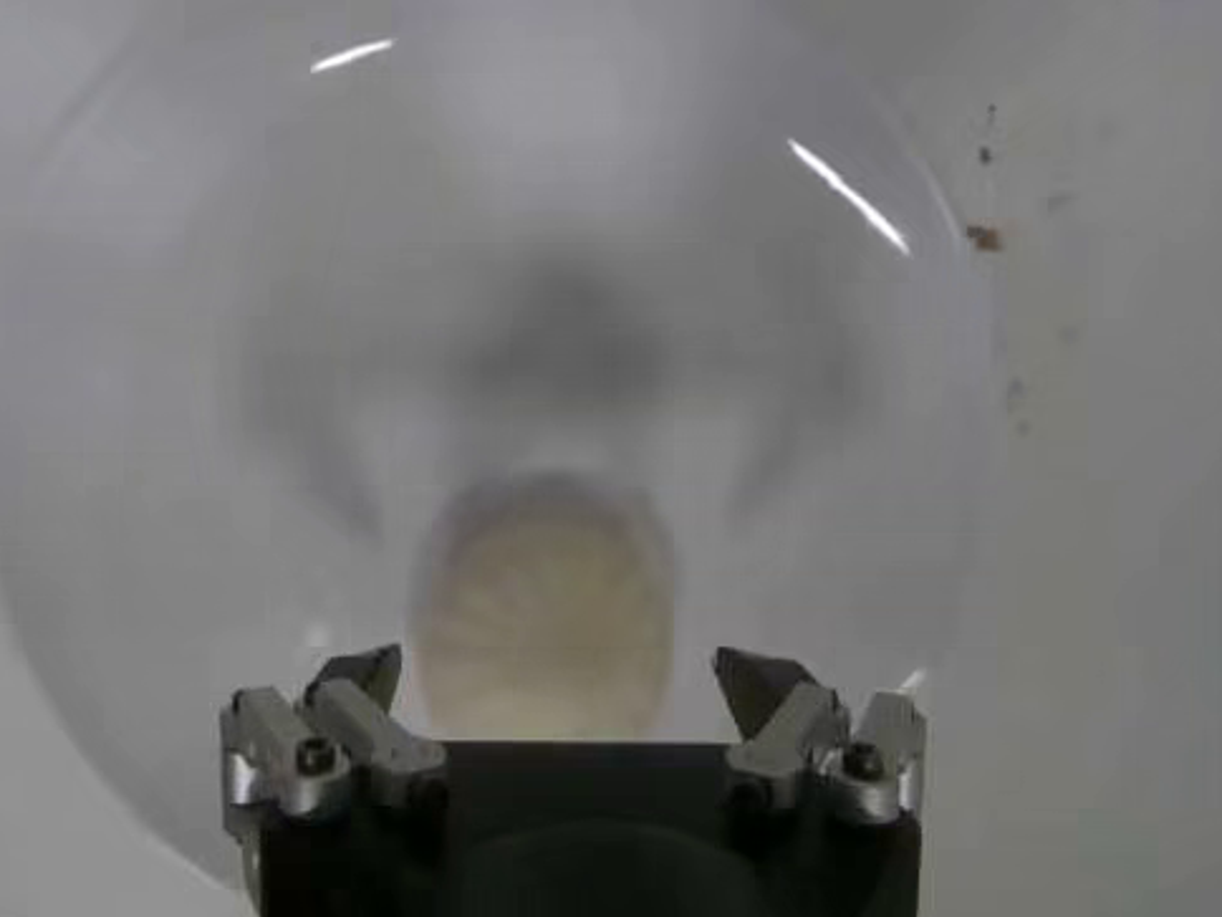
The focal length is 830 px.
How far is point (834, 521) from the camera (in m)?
0.285
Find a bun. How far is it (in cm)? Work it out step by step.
Position in the image: (546, 607)
Edge pixels: (417, 616), (672, 616)
Span in the image = 672 − 417 = 255 px
Physical span ≈ 8.5 cm
Depth = focal length × physical span ÷ span in the image = 830 × 8.5 ÷ 255 = 27.7 cm
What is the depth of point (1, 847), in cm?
25.9
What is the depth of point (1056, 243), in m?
0.296
